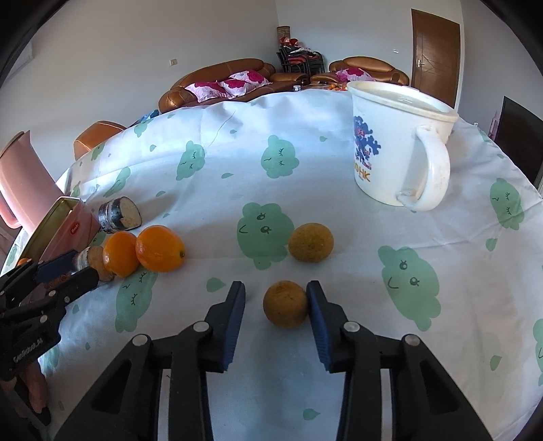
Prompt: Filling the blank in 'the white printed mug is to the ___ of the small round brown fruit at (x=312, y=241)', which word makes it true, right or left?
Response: right

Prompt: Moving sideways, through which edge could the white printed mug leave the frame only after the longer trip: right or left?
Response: left

